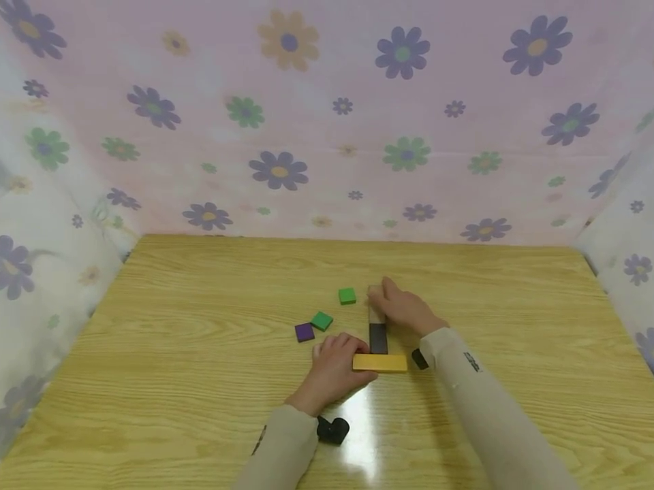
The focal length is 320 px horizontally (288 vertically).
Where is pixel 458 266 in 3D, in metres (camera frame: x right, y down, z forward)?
(0.281, 0.051, 0.675)

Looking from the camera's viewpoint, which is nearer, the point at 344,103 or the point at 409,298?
the point at 344,103

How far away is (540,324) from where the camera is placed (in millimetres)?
584

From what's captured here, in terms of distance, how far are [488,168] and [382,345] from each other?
1.233 ft

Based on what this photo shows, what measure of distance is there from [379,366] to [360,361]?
0.107ft

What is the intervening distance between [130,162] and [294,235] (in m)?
0.338

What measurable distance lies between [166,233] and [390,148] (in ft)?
1.758

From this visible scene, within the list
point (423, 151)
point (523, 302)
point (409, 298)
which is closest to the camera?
point (423, 151)

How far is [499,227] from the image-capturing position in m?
0.649

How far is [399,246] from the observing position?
712 mm

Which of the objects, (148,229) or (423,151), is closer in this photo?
(423,151)

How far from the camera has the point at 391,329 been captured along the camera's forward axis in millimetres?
575

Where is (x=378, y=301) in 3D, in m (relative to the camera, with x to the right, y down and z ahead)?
(0.093, 0.112, 0.570)

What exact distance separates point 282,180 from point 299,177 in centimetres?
3.4

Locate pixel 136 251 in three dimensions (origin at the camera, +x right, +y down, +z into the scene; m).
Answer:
(-0.416, 0.015, 0.716)

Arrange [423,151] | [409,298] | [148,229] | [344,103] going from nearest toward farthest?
[344,103] → [423,151] → [409,298] → [148,229]

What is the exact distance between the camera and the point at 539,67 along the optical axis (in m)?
0.378

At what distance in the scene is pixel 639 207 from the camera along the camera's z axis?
57.2 cm

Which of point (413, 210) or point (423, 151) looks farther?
point (413, 210)

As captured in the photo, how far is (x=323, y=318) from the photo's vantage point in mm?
591

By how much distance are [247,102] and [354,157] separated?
178 millimetres

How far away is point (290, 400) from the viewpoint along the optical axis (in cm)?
45.4

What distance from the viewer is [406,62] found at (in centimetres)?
38.3
